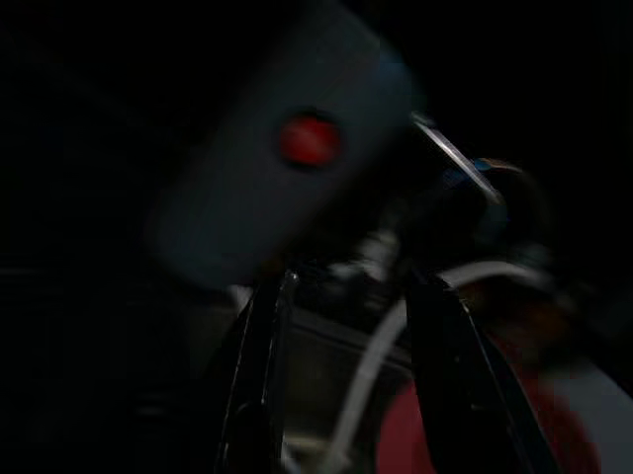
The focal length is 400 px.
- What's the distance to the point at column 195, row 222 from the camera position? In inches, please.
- ~11.7 inches
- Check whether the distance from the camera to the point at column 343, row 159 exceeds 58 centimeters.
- no
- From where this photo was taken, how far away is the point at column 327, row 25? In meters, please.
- ~0.258 meters
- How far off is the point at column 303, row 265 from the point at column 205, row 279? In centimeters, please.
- ~19.9 centimeters
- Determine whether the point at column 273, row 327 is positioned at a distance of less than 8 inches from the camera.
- yes
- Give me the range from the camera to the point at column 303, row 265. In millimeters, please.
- ~510 millimeters
